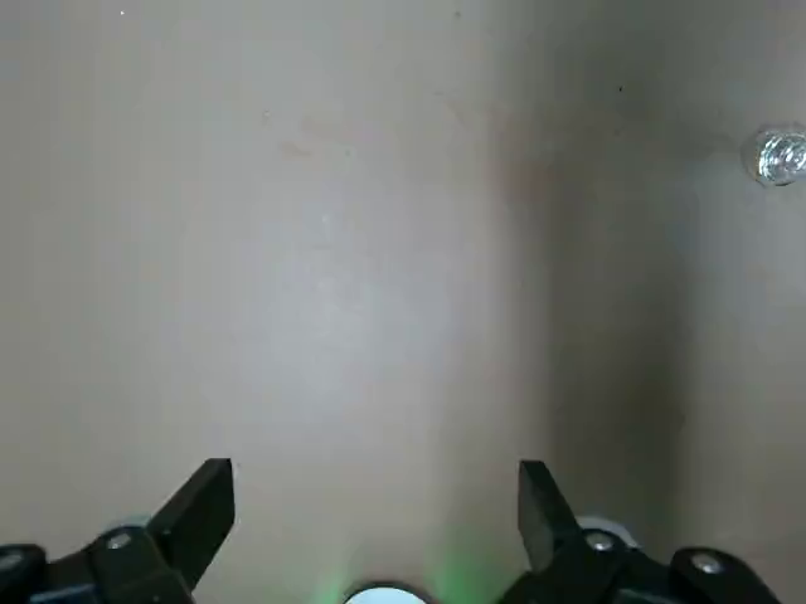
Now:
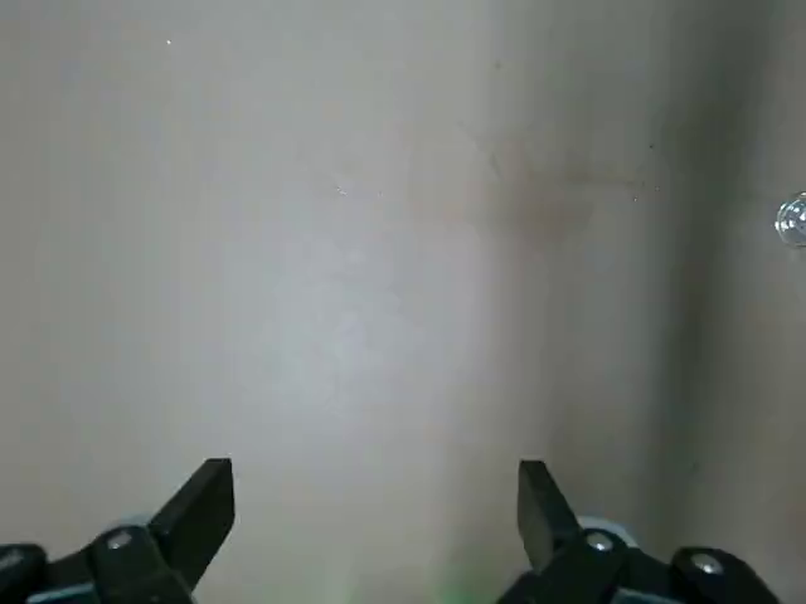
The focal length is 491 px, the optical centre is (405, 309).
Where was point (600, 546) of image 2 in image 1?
on the gripper
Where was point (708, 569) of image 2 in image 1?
on the gripper
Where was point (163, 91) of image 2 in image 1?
[120, 64]
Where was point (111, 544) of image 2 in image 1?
on the gripper
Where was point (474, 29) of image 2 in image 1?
out of view
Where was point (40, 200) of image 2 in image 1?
[8, 184]
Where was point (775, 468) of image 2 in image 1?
[763, 414]
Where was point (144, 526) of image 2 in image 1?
on the gripper
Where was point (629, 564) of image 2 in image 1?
on the gripper
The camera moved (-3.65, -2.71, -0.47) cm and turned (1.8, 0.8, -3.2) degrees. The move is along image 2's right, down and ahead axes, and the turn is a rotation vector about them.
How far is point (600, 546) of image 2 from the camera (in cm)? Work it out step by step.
Same point in image 1: it moves with the camera, so can't triangulate
Depth by eye ≈ 9.4 cm
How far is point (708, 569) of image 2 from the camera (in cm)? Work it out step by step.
Same point in image 1: it moves with the camera, so can't triangulate
Depth by eye ≈ 8.7 cm
